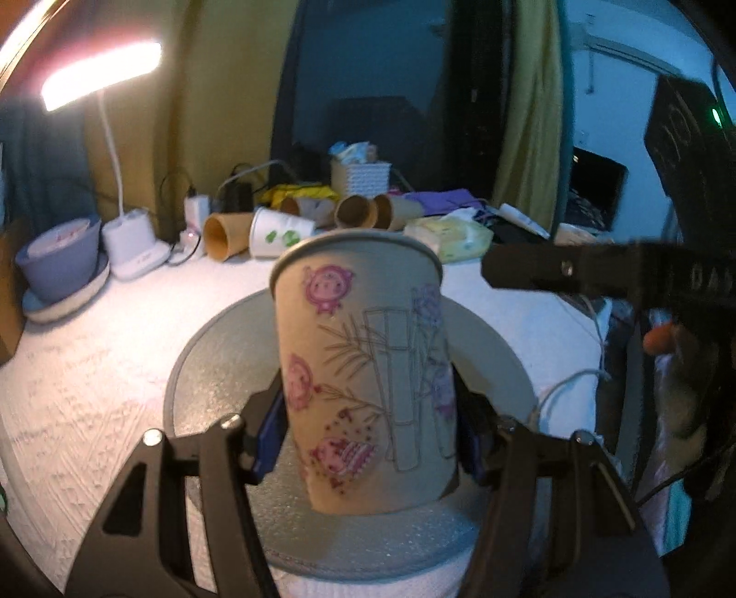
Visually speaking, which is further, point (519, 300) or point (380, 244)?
point (519, 300)

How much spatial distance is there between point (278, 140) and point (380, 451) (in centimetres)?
59.6

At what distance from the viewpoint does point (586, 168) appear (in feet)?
4.034

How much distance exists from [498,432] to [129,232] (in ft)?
1.568

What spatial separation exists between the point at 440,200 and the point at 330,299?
0.600 meters

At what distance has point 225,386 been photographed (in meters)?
0.191

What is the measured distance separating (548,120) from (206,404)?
4.370ft

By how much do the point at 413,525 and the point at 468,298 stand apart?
270 mm

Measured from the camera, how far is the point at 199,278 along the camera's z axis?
1.058ft

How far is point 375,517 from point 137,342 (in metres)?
0.260

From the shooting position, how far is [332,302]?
0.079m

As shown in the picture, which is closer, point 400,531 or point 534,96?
point 400,531

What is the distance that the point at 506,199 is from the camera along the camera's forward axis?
0.997m

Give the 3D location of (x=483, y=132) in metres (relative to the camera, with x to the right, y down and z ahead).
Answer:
(0.471, -0.660, 0.914)

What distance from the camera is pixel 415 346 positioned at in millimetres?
78

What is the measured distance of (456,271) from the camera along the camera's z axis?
1.292 feet

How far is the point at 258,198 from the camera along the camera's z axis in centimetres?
50.0

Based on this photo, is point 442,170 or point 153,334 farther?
point 442,170

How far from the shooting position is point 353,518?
0.122 meters

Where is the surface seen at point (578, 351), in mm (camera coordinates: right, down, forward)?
(251, 64, 258)

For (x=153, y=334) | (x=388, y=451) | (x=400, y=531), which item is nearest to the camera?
(x=388, y=451)

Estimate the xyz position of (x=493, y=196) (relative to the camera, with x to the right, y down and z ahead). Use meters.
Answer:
(0.522, -0.415, 1.017)

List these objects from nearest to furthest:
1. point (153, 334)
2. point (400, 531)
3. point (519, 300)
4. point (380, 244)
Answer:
point (380, 244) → point (400, 531) → point (153, 334) → point (519, 300)
